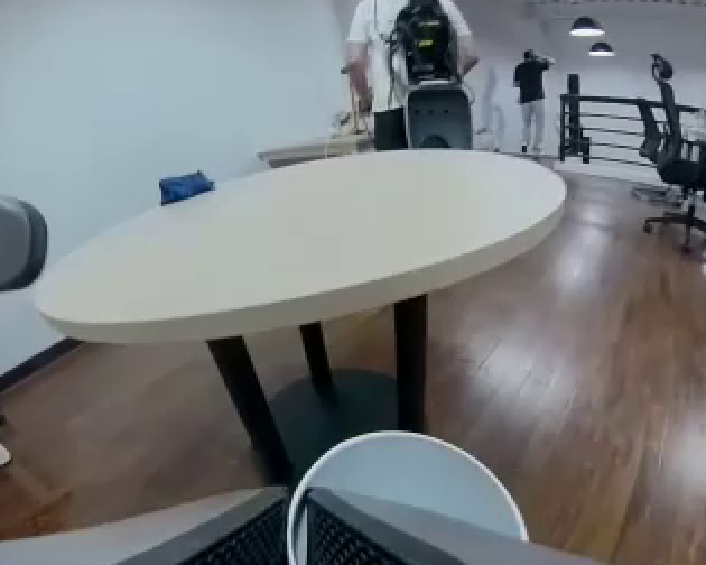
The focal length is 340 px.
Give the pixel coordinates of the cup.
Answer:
(415, 474)

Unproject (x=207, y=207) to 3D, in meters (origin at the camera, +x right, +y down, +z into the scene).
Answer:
(-0.295, -0.161, 0.655)

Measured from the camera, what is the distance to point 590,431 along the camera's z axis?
2.794 feet

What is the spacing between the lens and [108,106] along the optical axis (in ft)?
5.051

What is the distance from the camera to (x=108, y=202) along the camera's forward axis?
165.2 centimetres

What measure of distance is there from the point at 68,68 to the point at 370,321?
2.112 meters

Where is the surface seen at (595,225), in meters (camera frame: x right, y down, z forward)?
(1.772, -0.456, 2.269)

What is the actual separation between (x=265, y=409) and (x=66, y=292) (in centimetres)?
52.3

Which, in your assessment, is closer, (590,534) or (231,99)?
(590,534)

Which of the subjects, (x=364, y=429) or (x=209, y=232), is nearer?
(x=209, y=232)

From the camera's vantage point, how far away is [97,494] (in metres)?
0.758

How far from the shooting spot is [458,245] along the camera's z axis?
27.7cm

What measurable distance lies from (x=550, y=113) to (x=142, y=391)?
5.425m

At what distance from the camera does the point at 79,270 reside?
0.430 metres

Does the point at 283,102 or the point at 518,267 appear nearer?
the point at 518,267

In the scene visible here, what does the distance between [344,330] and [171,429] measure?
0.840 m

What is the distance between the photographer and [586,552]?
1.822ft

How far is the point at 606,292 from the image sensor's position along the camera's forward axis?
1497mm
